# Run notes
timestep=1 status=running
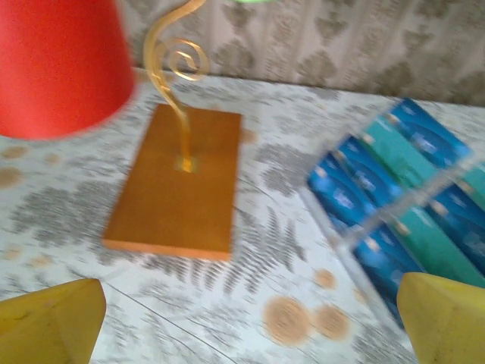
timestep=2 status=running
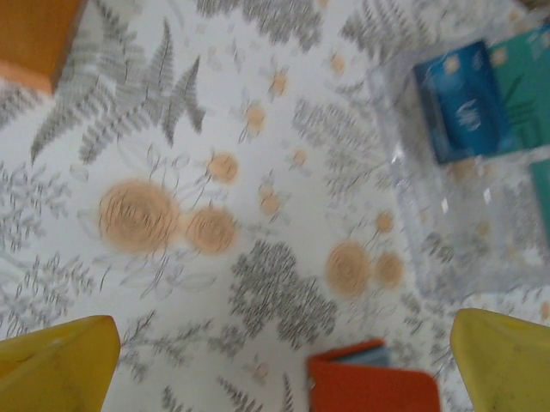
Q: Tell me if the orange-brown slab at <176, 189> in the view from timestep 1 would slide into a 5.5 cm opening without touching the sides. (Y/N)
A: N.
